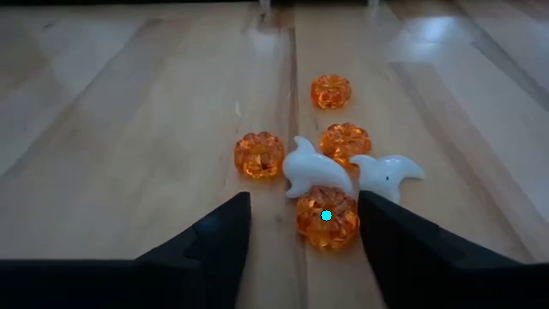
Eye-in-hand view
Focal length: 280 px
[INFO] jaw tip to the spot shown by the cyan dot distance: 0.5 inches
